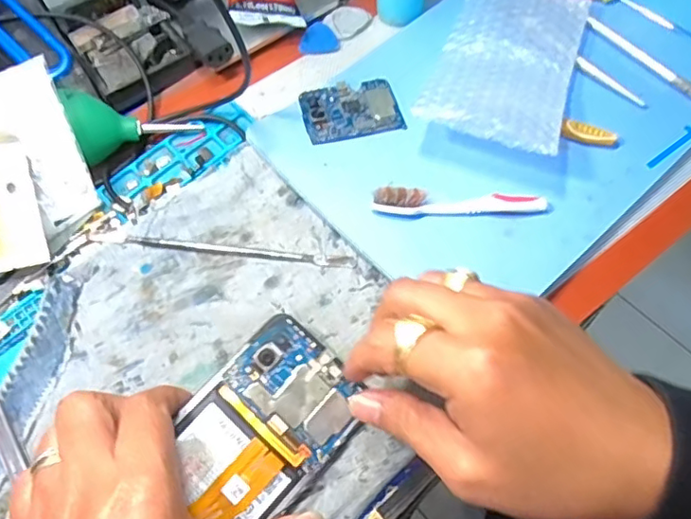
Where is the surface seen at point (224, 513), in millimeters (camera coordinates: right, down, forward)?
(-58, 122, 272)

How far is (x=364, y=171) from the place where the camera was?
1.211 feet

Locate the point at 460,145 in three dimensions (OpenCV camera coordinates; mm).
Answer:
(77, -76, 380)

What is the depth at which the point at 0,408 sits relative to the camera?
31.0 centimetres

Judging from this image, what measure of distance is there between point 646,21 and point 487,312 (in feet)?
1.08

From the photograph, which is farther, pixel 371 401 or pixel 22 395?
pixel 22 395

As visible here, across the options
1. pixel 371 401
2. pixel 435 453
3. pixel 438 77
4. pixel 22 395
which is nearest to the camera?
pixel 435 453

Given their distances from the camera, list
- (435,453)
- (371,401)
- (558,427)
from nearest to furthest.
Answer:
(558,427)
(435,453)
(371,401)

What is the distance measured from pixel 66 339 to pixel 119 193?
0.10 metres

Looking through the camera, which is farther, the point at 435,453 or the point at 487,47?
the point at 487,47

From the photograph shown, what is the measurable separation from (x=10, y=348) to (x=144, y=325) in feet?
0.25

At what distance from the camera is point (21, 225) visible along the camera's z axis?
1.091 ft

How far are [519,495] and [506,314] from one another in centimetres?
7.0

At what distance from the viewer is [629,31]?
0.44 m

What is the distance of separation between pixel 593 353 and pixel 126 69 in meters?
0.36

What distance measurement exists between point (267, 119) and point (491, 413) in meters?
0.25

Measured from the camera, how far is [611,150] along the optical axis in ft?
1.22

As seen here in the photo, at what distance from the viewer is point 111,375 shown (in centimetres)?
31.9

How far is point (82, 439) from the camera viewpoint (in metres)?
0.25

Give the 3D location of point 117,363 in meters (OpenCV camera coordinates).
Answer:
(-0.129, 0.059, 0.322)

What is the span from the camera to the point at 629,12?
0.43 meters

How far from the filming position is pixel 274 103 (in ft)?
1.33
